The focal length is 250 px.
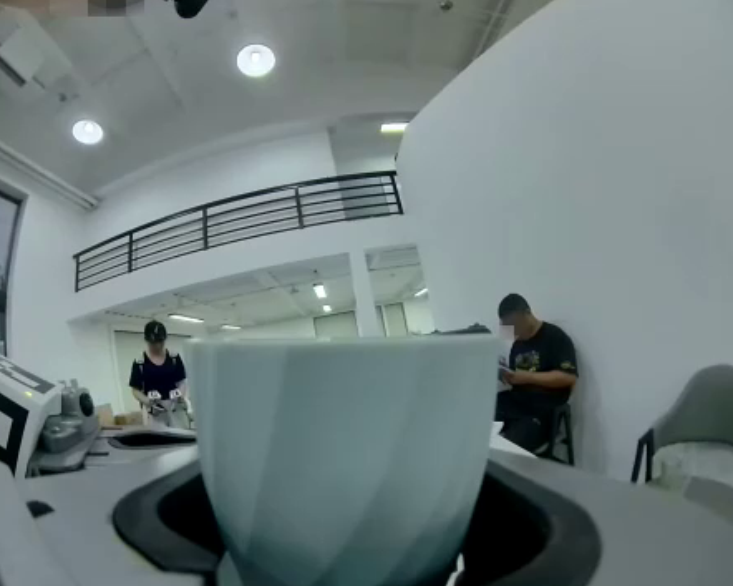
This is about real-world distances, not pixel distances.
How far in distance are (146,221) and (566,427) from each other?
19.366 feet

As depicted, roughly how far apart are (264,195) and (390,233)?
211.7cm

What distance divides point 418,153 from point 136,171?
16.608 ft

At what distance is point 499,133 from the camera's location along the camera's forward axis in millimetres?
1493

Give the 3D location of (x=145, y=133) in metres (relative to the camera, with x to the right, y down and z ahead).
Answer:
(-3.715, -2.924, 3.094)

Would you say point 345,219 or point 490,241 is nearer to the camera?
point 490,241

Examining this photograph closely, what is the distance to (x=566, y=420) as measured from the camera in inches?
40.02

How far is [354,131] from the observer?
4.533 meters

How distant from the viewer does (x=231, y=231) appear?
3.612 meters

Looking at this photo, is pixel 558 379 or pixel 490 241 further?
pixel 490 241

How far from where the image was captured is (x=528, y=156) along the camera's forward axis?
1.320 m

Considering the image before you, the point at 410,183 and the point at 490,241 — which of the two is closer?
the point at 490,241

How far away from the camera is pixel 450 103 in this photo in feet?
6.411

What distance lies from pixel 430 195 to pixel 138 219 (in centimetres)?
488.7

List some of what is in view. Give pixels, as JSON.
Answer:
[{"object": "cup", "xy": [345, 472]}]

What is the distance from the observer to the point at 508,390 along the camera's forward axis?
145.2cm

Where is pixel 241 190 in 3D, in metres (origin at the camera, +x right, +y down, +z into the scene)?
(-2.061, -1.782, 3.837)

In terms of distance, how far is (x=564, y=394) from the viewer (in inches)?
42.94
